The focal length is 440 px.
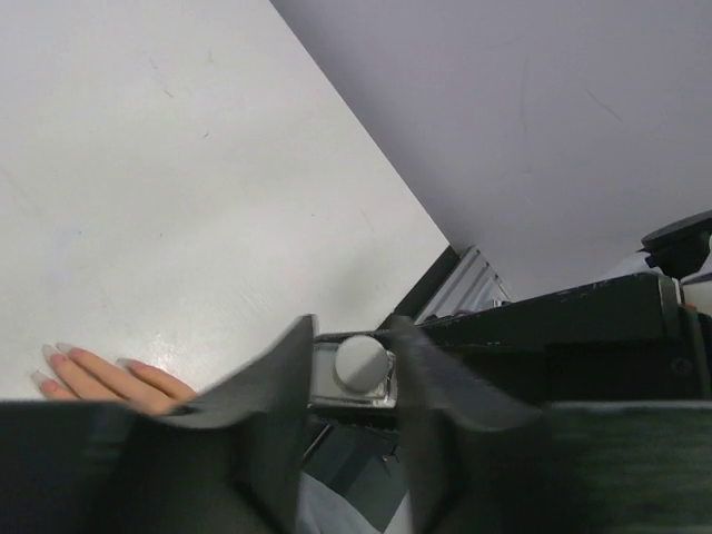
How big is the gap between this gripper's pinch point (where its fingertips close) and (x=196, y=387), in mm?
354

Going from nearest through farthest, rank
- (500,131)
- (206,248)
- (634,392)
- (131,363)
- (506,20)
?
(634,392), (131,363), (206,248), (506,20), (500,131)

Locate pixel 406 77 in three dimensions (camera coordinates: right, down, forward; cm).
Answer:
(8.0, -32.8, 72.6)

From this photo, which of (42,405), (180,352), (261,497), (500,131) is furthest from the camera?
(500,131)

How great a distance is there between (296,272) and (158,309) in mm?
178

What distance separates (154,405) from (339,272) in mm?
299

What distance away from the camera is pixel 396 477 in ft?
1.77

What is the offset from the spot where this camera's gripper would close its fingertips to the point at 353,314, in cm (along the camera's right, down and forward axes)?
(-0.6, 3.8, 45.0)

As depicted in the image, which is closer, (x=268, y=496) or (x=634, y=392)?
(x=268, y=496)

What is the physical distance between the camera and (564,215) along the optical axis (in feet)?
2.31

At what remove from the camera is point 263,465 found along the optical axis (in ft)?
0.20

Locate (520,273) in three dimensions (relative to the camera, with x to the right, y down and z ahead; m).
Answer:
(0.298, -0.001, 0.804)

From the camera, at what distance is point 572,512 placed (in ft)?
0.10

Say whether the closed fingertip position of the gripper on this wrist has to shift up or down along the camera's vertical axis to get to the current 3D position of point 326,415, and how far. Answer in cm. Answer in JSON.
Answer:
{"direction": "down", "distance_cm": 3.4}

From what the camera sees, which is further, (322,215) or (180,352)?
(322,215)

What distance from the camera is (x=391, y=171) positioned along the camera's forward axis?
2.484ft

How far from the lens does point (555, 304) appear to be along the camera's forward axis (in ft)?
0.49

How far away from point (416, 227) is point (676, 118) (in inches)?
15.13

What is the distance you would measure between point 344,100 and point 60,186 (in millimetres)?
467

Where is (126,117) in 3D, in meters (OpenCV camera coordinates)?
(-0.270, -0.182, 0.502)

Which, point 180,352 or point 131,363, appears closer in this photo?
point 131,363

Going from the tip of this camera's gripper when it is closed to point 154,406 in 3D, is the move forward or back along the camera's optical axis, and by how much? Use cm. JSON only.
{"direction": "forward", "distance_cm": 23.7}

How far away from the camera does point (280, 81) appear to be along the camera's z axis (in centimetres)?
67.4

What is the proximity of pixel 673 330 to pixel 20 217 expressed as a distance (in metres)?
0.50

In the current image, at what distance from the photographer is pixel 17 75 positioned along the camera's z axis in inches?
17.58

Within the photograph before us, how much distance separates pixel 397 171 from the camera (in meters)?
0.81

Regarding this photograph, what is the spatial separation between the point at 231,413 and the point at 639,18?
0.67 meters
